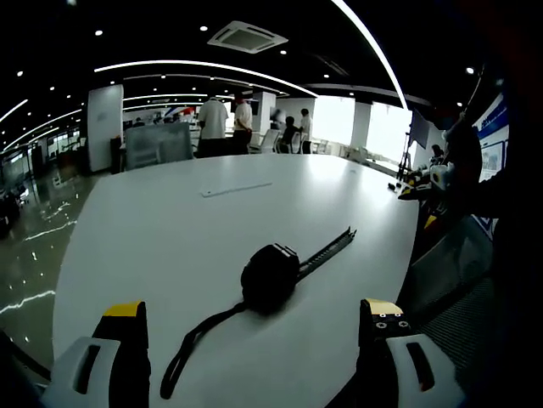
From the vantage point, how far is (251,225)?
0.44 m

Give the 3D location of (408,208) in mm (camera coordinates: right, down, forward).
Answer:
(756, -37, 701)

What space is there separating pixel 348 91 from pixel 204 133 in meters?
5.35

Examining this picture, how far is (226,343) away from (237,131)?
390.6 centimetres

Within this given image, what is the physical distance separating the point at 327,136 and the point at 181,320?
686.9cm

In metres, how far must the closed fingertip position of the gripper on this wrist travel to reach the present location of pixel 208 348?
0.14

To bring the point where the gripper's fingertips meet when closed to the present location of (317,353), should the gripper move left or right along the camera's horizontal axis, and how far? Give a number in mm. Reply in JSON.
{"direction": "right", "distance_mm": 69}

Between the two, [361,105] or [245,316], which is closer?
[245,316]

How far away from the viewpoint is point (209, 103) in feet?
8.70

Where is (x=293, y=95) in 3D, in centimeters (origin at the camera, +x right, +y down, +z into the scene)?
(128.8, -483.7, 600.4)

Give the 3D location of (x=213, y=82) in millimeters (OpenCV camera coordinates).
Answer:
(-1765, -4824, 5062)

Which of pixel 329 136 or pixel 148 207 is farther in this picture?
pixel 329 136

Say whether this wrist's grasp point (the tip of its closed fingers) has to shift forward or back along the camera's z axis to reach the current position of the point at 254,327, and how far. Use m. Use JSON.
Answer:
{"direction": "forward", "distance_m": 0.092}

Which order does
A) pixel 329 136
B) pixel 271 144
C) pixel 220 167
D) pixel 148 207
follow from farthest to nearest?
pixel 329 136 > pixel 271 144 > pixel 220 167 > pixel 148 207

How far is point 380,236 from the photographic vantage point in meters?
0.44

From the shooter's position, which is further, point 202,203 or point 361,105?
point 361,105

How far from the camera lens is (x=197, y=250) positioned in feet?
1.09

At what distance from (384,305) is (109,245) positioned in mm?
471

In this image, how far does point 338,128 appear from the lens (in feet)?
17.87

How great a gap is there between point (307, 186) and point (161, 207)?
1.904 feet

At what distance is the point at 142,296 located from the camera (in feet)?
0.71

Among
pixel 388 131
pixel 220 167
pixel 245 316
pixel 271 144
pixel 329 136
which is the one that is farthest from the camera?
pixel 329 136

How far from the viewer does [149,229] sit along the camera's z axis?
373 millimetres

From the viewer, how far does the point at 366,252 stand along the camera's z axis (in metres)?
0.37

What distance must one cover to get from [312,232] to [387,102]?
6.36 meters

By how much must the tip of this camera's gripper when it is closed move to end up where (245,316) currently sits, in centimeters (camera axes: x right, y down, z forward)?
(-2.6, 8.2, 10.7)

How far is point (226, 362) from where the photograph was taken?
6.22 inches
